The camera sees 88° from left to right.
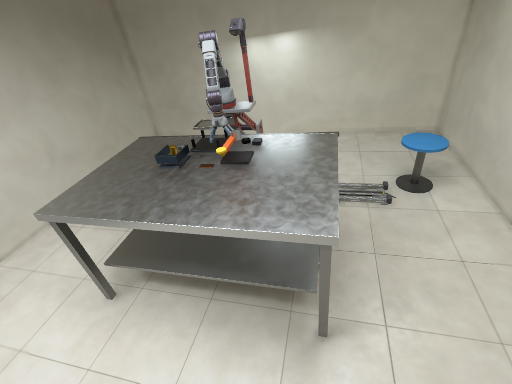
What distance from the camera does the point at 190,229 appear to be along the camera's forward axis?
3.937ft

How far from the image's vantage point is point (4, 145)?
239.9cm

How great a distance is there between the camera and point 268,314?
1.67m

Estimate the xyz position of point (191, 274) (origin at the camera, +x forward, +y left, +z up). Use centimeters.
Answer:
(162.4, 39.7, -50.8)

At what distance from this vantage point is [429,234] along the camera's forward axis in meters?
2.03

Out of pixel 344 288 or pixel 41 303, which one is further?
pixel 41 303

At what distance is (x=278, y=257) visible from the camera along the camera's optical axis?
1646 millimetres

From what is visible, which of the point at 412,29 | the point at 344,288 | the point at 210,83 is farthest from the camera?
the point at 412,29

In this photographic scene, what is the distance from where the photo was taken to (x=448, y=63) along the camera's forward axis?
3.01m

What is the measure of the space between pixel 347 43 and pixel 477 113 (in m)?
1.57

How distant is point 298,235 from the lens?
41.80 inches

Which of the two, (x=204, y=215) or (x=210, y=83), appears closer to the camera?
(x=204, y=215)

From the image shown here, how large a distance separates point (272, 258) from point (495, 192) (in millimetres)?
2027

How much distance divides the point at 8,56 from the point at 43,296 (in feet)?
7.10

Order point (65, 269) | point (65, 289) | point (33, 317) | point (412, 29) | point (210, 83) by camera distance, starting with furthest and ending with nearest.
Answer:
1. point (412, 29)
2. point (65, 269)
3. point (65, 289)
4. point (33, 317)
5. point (210, 83)

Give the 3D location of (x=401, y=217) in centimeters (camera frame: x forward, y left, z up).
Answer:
(221.9, -122.4, -21.4)

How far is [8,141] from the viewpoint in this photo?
2428mm

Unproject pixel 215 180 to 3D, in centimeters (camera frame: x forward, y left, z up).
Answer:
(148.7, 22.8, 6.5)

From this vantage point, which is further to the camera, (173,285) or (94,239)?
(94,239)

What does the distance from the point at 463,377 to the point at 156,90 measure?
450.3 centimetres

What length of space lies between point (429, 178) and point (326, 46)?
193.5 cm

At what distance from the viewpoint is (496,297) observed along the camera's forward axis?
1573mm

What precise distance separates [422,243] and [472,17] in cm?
246.3
